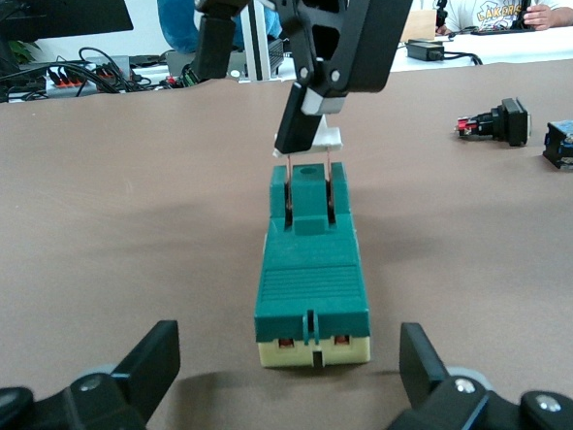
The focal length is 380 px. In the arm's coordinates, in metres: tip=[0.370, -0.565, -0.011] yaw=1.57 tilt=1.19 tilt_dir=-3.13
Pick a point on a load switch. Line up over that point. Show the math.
Load switch: pixel (311, 274)
Spot straight below the gripper: (289, 343)
Gap right in the image ≈ 0.012 m
Gap up in the image ≈ 0.007 m
Image right, in the arm's axes = (cos(yaw), sin(yaw)) = (cos(1.57), sin(1.57)) = (0.001, 1.000)
Image up, in the arm's axes = (-sin(yaw), cos(yaw)) = (-1.000, 0.001)
Move = gap right × image right + gap up × image up = 0.012 × (0.001, 1.000) + 0.007 × (-1.000, 0.001) = (-0.007, 0.012) m
Target = tip + move = (0.370, -0.565) + (-0.007, 0.012) = (0.363, -0.553) m
Length of the move = √((-0.007)² + 0.012²) = 0.014 m
Lined up to begin with (within 0.02 m)? 0.014 < 0.02, so yes
